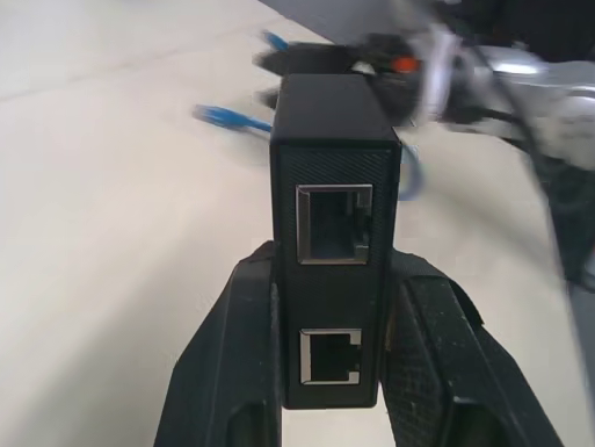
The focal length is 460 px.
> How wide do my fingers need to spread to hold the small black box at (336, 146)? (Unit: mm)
20 millimeters
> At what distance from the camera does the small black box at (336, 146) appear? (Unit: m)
0.072 meters
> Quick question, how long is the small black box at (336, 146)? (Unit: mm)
72 millimeters
